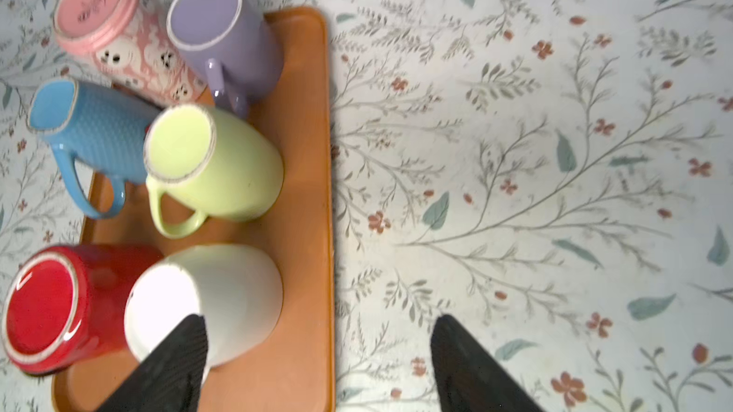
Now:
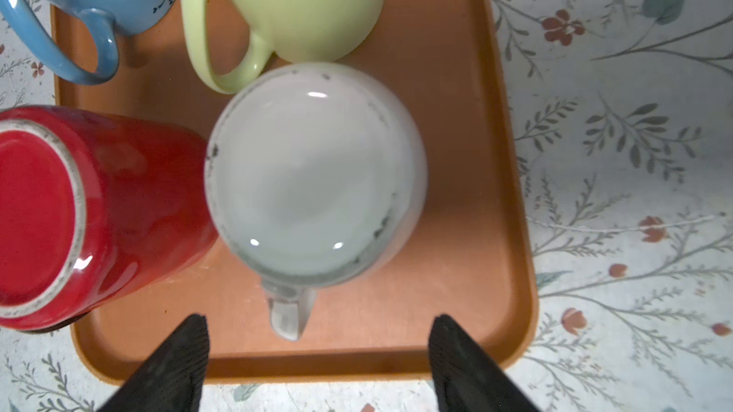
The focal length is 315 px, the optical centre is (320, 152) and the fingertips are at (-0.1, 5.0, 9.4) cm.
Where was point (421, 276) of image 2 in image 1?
[276, 377]
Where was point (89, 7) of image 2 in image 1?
[114, 175]
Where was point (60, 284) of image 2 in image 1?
[54, 346]
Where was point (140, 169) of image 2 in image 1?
[112, 283]
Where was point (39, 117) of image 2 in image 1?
[67, 253]
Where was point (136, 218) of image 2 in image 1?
[104, 311]
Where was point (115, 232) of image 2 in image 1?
[89, 318]
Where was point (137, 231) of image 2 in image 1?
[103, 319]
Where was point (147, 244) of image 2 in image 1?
[106, 327]
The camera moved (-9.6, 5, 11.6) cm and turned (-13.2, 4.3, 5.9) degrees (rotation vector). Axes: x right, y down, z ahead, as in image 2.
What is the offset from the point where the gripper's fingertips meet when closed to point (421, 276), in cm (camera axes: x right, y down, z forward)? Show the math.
Match in image 1: (276, 377)
Lens distortion: small
With the camera's turn undone = (276, 377) rotated by (13.2, -4.3, -5.9) degrees = (276, 287)
Disparity in x = 276 - 421 = -145 px
Pixels from centre = 276 - 320 = -44 px
Depth = (focal length * move right - pixels from centre * move ahead) / disparity = (315 * (-9.6) - (-44) * 11.6) / (-145) = (-3024 - (-510.4)) / (-145) = -2513.6 / (-145) = 17.3 cm
Right of the camera ≈ 5.6 cm
Down from the camera ≈ 6.4 cm
Offset = (right, down, depth) - fingertips = (5.6, 6.4, 17.3) - (-0.1, 5.0, 9.4) = (5.7, 1.4, 7.9) cm
Would closing now pinch that exact spot? no
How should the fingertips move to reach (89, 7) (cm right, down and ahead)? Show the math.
Match in image 1: (114, 175)
Lens distortion: small, but non-square pixels can throw off triangulation
Depth by eye ≈ 17.8 cm
Right of the camera ≈ -13.0 cm
Down from the camera ≈ -7.7 cm
Offset = (right, down, depth) - fingertips = (-13.0, -7.7, 17.8) - (-0.1, 5.0, 9.4) = (-12.9, -12.7, 8.4) cm
Would closing now pinch that exact spot? no
